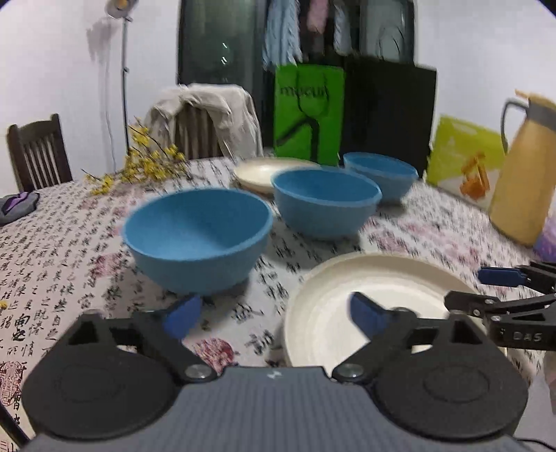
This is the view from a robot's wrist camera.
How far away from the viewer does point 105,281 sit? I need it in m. The distance between the lens and point 105,281 is 0.258 m.
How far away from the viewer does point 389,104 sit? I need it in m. The distance between the lens and point 389,104 is 0.591 m.
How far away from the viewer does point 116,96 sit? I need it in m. The distance between the lens and point 116,96 is 1.334 m.
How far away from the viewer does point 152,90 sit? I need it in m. The distance between the lens and point 152,90 is 1.506 m.
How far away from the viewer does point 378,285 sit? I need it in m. The distance between the lens and point 378,285 is 0.261 m.
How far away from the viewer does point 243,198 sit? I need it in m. The distance between the lens and point 243,198 is 0.302 m.
